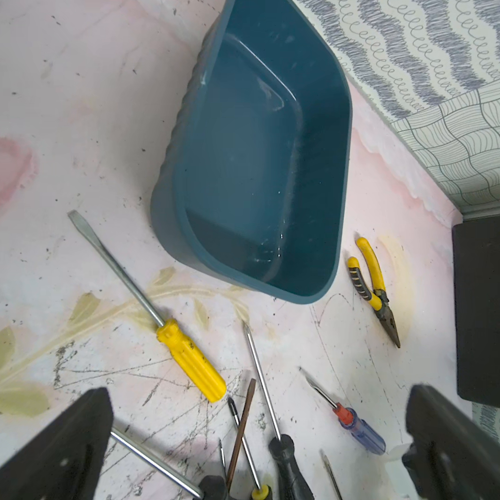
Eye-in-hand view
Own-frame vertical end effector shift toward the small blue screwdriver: Down
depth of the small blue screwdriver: 338 millimetres
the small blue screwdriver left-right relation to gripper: Right
